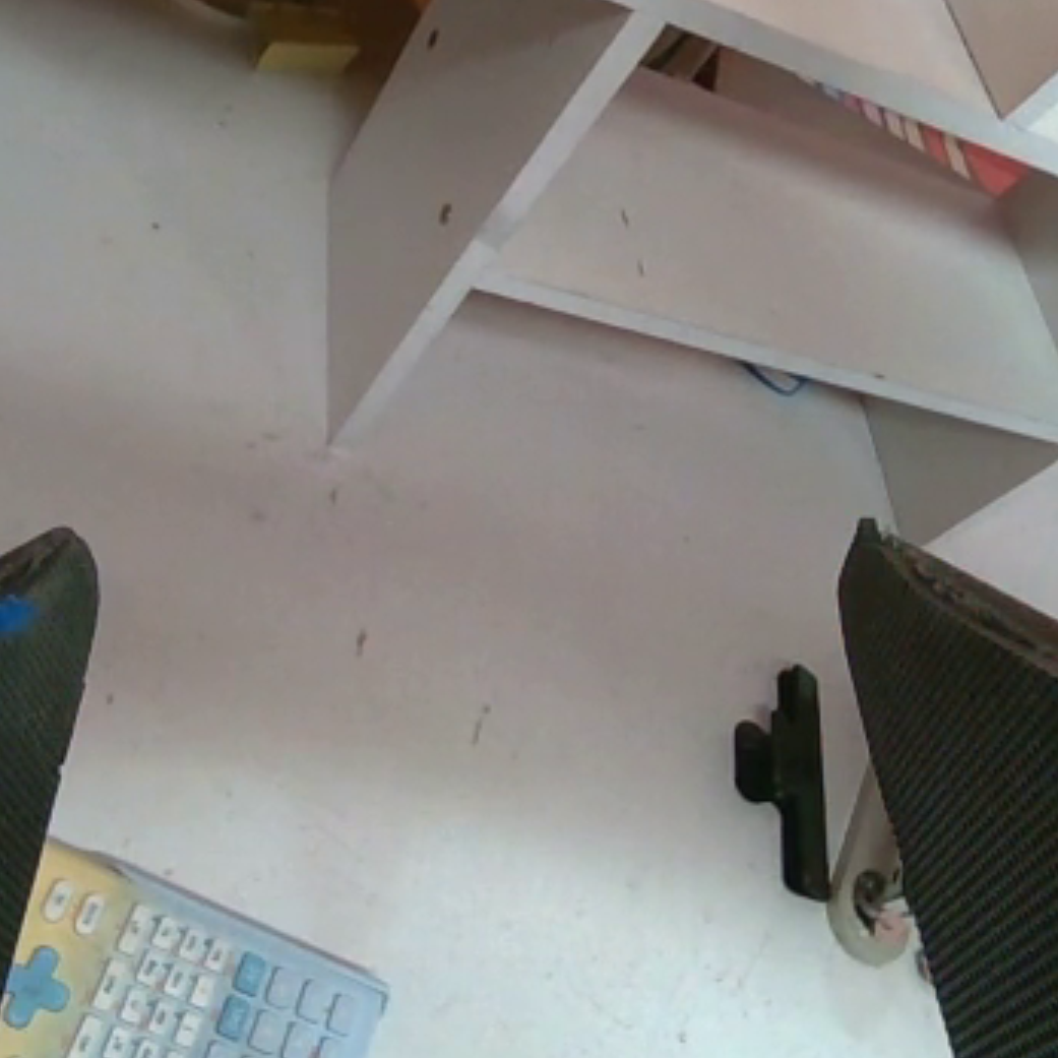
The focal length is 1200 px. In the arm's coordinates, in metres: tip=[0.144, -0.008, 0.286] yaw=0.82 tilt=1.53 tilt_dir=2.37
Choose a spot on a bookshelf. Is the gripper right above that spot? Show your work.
Bookshelf: pixel (745, 221)
Going straight down, the gripper lands at: (69, 980)
Gap right in the picture ≈ 0.200 m
Gap up in the picture ≈ 0.292 m
Picture right, in the arm's axes = (cos(yaw), sin(yaw)) = (cos(0.82), sin(0.82)) = (0.682, 0.731)
Picture up, in the arm's axes = (-sin(yaw), cos(yaw)) = (-0.731, 0.682)
Move = gap right × picture right + gap up × picture up = 0.200 × (0.682, 0.731) + 0.292 × (-0.731, 0.682) = (-0.077, 0.345) m
Target = tip + move = (0.144, -0.008) + (-0.077, 0.345) = (0.067, 0.337) m
Distance to move = √((-0.077)² + 0.345²) = 0.353 m
Lined up (within 0.02 m)? 0.353 ≥ 0.02, so no
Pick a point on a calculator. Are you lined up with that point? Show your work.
Calculator: pixel (163, 1019)
Going straight down, the gripper lands at: (69, 980)
Gap right in the picture ≈ 0.028 m
Gap up in the picture ≈ -0.008 m
Picture right, in the arm's axes = (cos(yaw), sin(yaw)) = (cos(0.82), sin(0.82)) = (0.682, 0.731)
Picture up, in the arm's axes = (-sin(yaw), cos(yaw)) = (-0.731, 0.682)
Move = gap right × picture right + gap up × picture up = 0.028 × (0.682, 0.731) + (-0.008) × (-0.731, 0.682) = (0.025, 0.015) m
Target = tip + move = (0.144, -0.008) + (0.025, 0.015) = (0.169, 0.007) m
Distance to move = √(0.025² + 0.015²) = 0.029 m
Lined up (within 0.02 m)? 0.029 ≥ 0.02, so no
